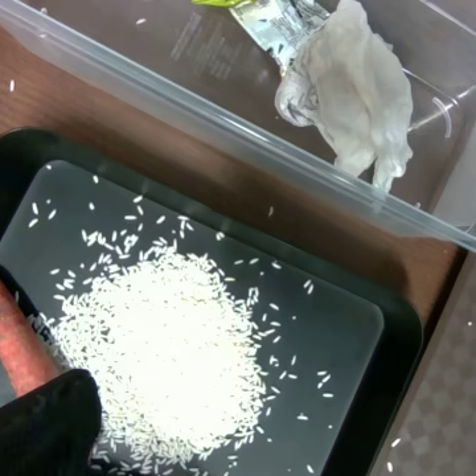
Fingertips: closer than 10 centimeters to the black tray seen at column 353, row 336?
no
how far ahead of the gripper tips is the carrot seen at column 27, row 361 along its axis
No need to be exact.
12 centimeters
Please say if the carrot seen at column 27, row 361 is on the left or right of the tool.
left
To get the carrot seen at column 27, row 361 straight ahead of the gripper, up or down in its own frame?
down
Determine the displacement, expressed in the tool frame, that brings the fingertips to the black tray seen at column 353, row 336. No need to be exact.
4 centimeters right, 12 centimeters down, 17 centimeters forward
